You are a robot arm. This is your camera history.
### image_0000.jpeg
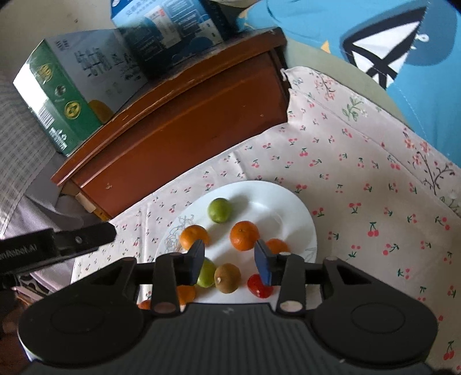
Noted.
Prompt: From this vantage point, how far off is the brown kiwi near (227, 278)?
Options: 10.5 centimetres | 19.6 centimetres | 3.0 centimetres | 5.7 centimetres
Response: 19.6 centimetres

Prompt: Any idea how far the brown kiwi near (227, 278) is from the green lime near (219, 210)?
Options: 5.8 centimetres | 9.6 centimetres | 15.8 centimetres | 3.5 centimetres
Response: 9.6 centimetres

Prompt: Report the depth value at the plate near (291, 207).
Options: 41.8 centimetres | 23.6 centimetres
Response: 23.6 centimetres

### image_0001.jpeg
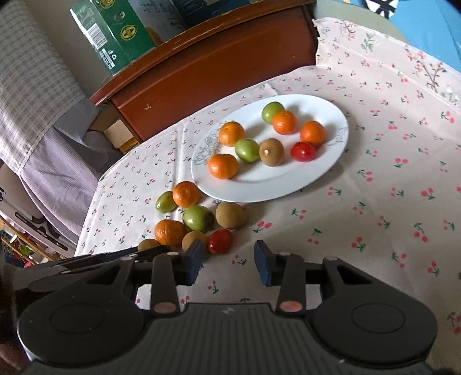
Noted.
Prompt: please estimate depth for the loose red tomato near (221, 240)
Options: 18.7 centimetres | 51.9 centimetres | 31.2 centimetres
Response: 18.7 centimetres

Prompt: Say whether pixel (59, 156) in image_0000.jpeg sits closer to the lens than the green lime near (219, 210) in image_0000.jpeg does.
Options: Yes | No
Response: No

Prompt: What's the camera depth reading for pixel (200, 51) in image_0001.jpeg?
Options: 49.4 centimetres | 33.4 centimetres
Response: 33.4 centimetres

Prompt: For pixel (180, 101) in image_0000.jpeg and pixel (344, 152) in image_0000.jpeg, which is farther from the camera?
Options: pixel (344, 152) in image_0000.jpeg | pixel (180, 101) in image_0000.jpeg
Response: pixel (180, 101) in image_0000.jpeg

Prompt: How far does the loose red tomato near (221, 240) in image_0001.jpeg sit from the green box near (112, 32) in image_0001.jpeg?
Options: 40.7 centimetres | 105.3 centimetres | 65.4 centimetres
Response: 40.7 centimetres

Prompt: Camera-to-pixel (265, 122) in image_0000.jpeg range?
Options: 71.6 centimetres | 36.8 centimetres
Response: 36.8 centimetres

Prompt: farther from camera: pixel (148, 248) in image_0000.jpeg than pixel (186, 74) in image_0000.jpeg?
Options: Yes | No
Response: Yes

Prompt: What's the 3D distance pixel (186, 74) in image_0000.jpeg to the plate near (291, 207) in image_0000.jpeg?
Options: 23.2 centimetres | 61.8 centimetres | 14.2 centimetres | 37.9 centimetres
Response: 23.2 centimetres

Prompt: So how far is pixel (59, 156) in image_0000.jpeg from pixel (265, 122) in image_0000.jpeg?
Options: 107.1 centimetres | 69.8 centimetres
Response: 69.8 centimetres

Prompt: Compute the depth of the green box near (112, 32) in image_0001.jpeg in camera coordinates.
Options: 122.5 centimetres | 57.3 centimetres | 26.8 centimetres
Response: 26.8 centimetres

